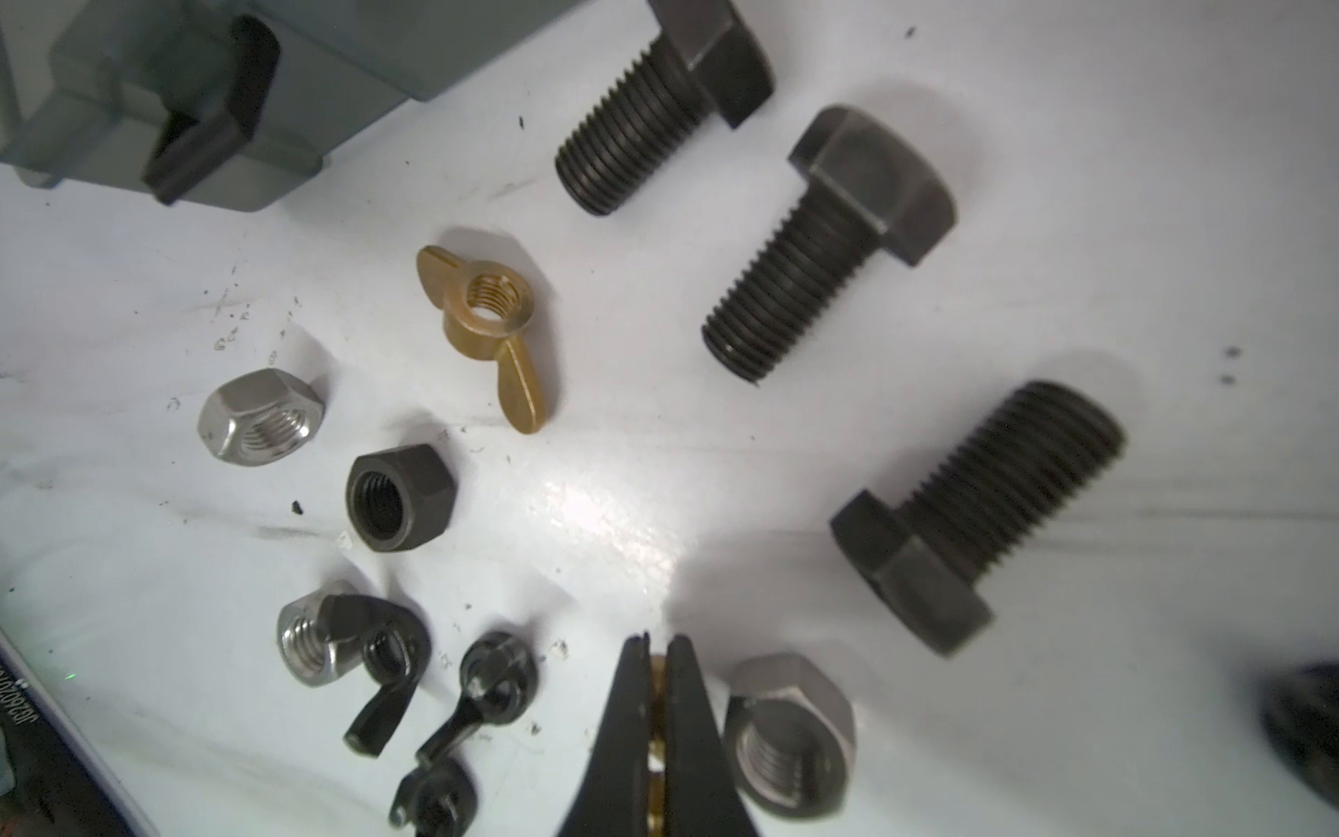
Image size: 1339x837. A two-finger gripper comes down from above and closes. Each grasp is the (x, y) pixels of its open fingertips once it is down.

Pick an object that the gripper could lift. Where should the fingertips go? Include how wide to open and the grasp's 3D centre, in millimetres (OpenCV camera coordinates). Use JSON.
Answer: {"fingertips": [[240, 353], [341, 473]], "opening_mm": 50, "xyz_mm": [-105, 4, 136]}

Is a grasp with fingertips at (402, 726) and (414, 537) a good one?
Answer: No

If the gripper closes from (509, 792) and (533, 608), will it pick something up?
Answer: No

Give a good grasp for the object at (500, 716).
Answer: [[485, 778], [504, 596]]

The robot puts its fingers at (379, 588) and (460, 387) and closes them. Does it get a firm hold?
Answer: No

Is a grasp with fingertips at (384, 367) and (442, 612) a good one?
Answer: Yes

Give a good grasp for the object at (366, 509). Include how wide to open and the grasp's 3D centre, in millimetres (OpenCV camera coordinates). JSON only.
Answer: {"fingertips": [[386, 402], [442, 580]], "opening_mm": 47, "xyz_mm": [-63, 24, 125]}

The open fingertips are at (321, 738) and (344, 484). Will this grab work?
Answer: Yes

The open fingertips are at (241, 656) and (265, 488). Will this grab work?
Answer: No

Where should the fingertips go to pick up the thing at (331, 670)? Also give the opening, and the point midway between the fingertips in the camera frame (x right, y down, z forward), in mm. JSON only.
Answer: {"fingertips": [[335, 711], [369, 531]], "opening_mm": 59, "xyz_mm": [-87, 63, 137]}

